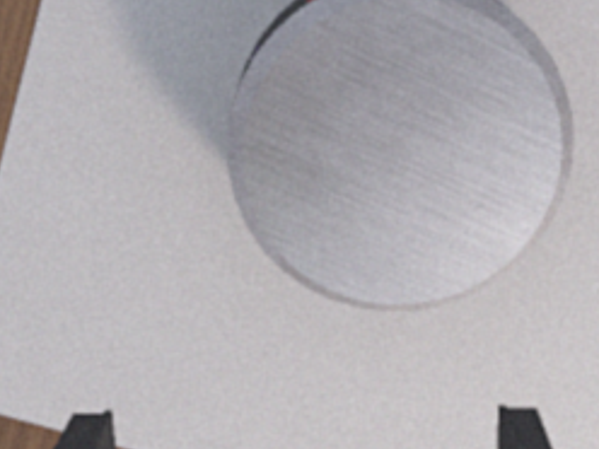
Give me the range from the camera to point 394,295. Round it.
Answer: I'd say 24cm.
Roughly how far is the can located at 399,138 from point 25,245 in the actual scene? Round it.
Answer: Straight line: 11cm.
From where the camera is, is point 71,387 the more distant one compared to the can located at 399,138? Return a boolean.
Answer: True
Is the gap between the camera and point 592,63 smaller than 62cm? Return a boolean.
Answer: True
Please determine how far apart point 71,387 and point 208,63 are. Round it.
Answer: ~11cm
